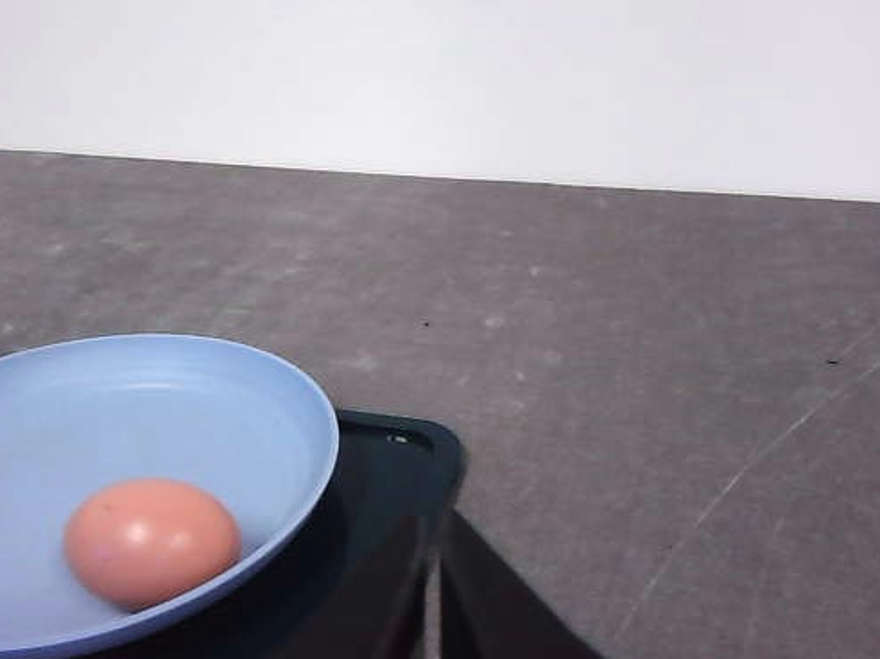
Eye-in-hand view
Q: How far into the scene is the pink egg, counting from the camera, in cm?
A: The depth is 26.3 centimeters.
